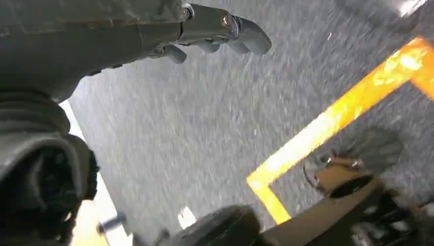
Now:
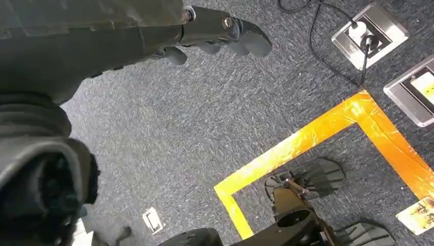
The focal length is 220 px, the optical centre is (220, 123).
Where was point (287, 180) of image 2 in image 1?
[329, 160]
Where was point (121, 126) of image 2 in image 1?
[147, 129]
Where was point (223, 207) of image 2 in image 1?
[258, 200]
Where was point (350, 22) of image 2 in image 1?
out of view
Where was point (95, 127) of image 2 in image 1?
[124, 133]
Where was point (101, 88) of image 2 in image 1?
[125, 94]
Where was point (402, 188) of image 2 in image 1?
out of view
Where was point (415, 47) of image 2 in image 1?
out of view
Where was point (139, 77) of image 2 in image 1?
[158, 75]
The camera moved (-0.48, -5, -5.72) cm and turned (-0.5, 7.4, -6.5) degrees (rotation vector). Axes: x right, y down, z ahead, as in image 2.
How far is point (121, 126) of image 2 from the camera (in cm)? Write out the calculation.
Match in image 1: (147, 129)
Lens distortion: small
Corrected for the turn = (147, 129) rotated by (0.5, -7.4, 6.5) degrees = (114, 117)
Parallax in y = 117 - 126 = -9 px, too small to triangulate
Estimated depth ≈ 114.1 cm
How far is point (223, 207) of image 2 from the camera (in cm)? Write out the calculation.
Match in image 1: (258, 200)
Lens distortion: small
Corrected for the turn = (258, 200) rotated by (0.5, -7.4, 6.5) degrees = (221, 199)
Parallax in y = 199 - 207 = -8 px, too small to triangulate
Estimated depth ≈ 81.8 cm
